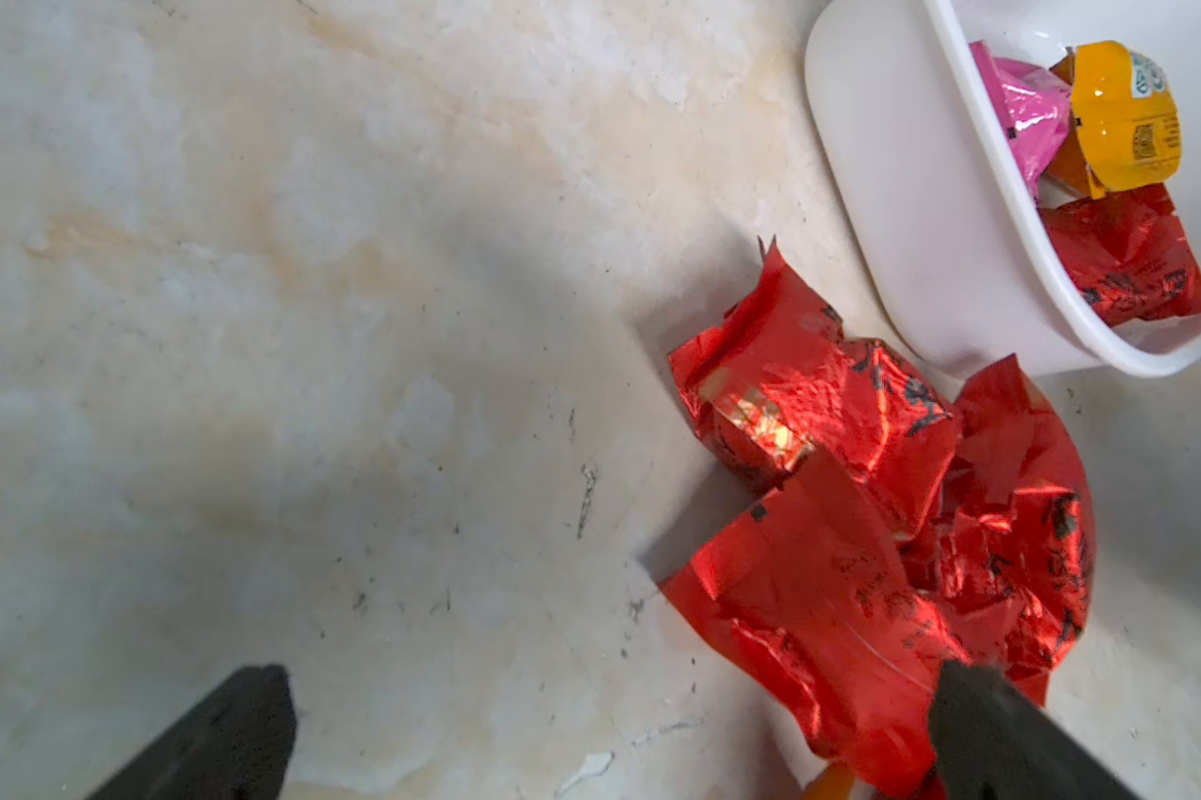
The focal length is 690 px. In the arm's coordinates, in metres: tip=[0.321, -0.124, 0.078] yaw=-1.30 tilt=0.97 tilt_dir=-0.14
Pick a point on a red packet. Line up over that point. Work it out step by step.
Red packet: pixel (785, 389)
Spot straight below the gripper: (476, 666)
Error right in the image: about 0.065 m
Error up in the image: about 0.059 m
Image right, in the arm's axes = (cos(yaw), sin(yaw)) = (cos(-1.30), sin(-1.30)) = (0.267, -0.964)
Image up, in the arm's axes = (-sin(yaw), cos(yaw)) = (0.964, 0.267)
Move = error right * image right + error up * image up = 0.065 * (0.267, -0.964) + 0.059 * (0.964, 0.267) = (0.074, -0.047) m
New position = tip + move = (0.321, -0.124) + (0.074, -0.047) = (0.395, -0.171) m
Distance to move = sqrt(0.074^2 + (-0.047)^2) = 0.088 m
Lined up already (within 0.02 m)? 0.088 >= 0.02, so no
